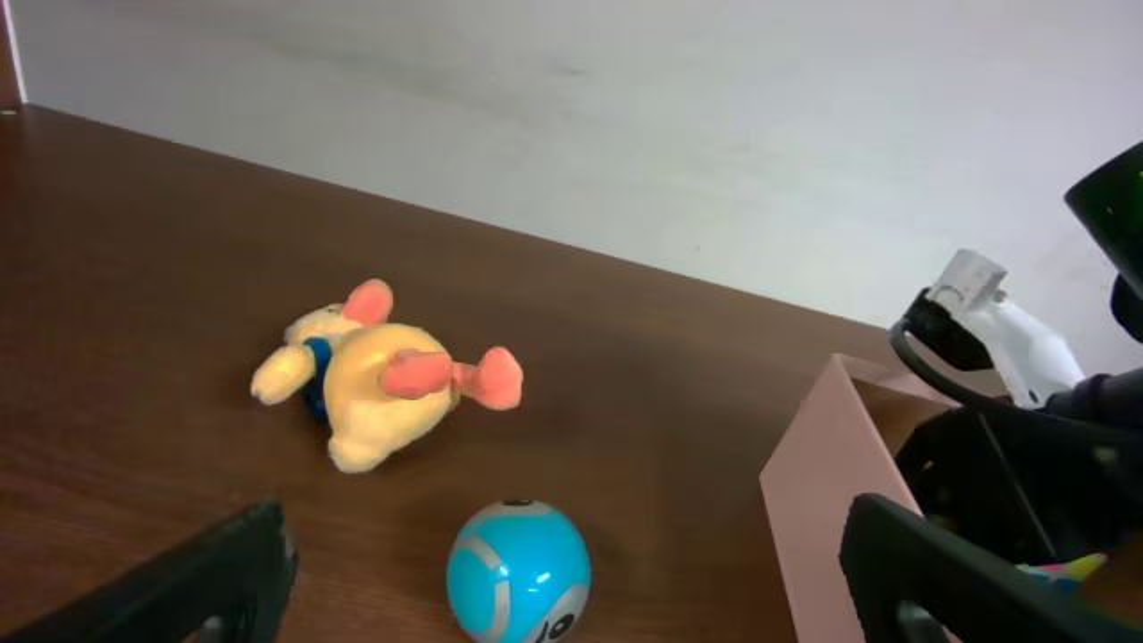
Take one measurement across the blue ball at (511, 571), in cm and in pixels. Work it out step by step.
Physical span ≈ 5.6 cm
Opposite edges: (447, 571), (590, 571)
Span in pixels = 590 − 447 = 143 px
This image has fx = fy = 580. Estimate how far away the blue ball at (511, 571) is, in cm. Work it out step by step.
Distance from the camera = focal length × physical span ÷ span in pixels = 580 × 5.6 ÷ 143 = 22.7 cm
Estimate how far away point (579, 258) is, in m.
0.595
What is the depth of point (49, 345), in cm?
31.5
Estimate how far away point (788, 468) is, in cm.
34.2
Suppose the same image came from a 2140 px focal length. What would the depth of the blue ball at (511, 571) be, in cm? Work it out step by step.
Distance from the camera = focal length × physical span ÷ span in pixels = 2140 × 5.6 ÷ 143 = 83.8 cm
